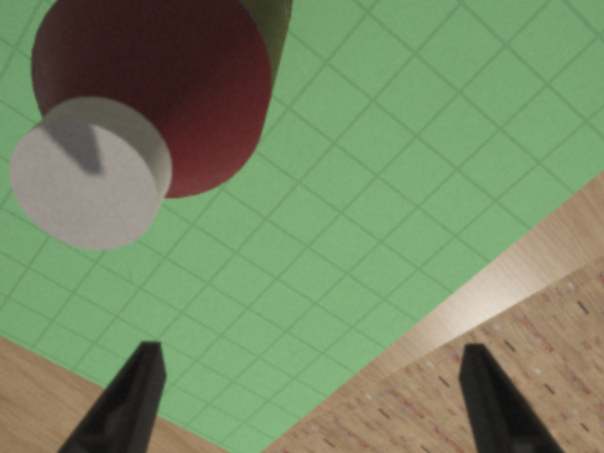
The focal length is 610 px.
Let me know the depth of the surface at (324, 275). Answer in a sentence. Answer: Measured from the camera, the surface at (324, 275) is 0.353 meters away.
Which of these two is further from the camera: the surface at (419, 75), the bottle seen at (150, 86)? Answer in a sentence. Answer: Of the surface at (419, 75) and the bottle seen at (150, 86), the camera is farther from the surface at (419, 75).
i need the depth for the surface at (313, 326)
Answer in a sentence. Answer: Seen from the camera, the surface at (313, 326) lies at a depth of 0.375 meters.
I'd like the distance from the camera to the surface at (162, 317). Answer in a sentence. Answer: In camera coordinates, the surface at (162, 317) has a depth of 0.376 meters.
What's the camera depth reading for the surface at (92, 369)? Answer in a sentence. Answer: From the lens, the surface at (92, 369) is about 0.403 meters away.
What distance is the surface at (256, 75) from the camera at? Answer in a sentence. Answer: The estimated depth of the surface at (256, 75) from the camera is 0.164 meters.
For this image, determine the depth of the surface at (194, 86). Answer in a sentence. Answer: The surface at (194, 86) lies at roughly 0.147 meters from the camera.
